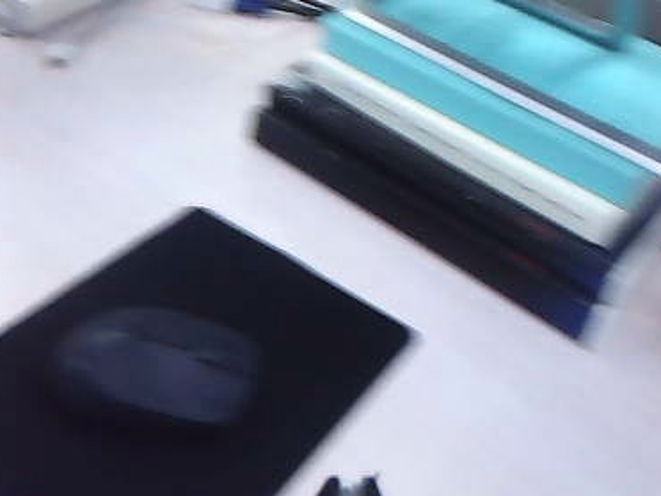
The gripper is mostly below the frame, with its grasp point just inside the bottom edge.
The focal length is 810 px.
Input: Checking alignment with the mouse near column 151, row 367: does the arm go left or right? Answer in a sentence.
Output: For alignment with the mouse near column 151, row 367, the direction of travel is left.
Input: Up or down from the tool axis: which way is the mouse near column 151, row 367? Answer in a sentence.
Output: To aim directly at the mouse near column 151, row 367, the end effector must shift, in its own frame, down.
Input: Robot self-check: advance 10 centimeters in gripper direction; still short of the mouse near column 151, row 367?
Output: yes
